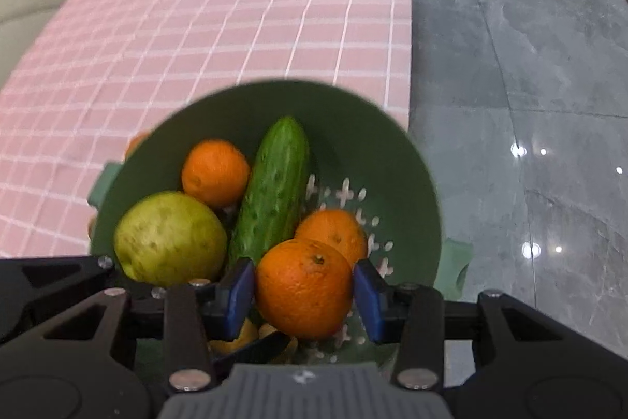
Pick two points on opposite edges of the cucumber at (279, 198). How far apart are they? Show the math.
Physical size ≈ 3.7 cm
Edge pixels: (246, 188), (304, 206)
Size in the image = √((304 − 246)² + (206 − 188)²) = 61 px
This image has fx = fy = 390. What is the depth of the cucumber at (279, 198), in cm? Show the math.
Distance from the camera = focal length × physical size / size in the image = 390 × 3.7 / 61 = 23.7 cm
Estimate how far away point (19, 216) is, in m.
0.340
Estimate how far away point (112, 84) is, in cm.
41.0
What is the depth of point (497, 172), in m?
0.703
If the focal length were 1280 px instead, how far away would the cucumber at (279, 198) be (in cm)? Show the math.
Distance from the camera = focal length × physical size / size in the image = 1280 × 3.7 / 61 = 77.6 cm
